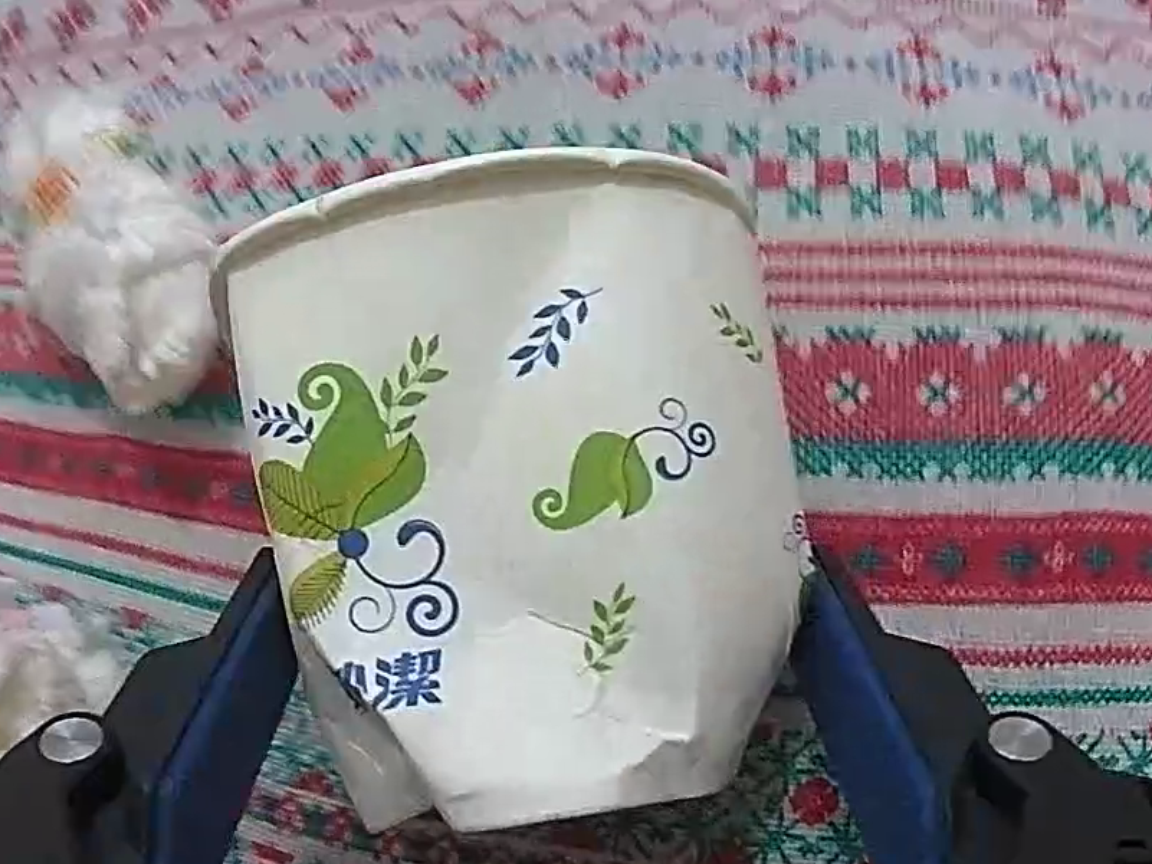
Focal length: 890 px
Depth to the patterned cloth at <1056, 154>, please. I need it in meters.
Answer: 0.144
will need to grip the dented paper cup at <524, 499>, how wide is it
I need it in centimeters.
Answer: 6.6
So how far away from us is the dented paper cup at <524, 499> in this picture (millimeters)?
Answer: 97
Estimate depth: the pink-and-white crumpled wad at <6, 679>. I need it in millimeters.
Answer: 106
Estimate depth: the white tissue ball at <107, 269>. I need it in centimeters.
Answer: 14.8
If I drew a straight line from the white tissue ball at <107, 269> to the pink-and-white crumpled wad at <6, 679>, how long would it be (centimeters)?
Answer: 7.6
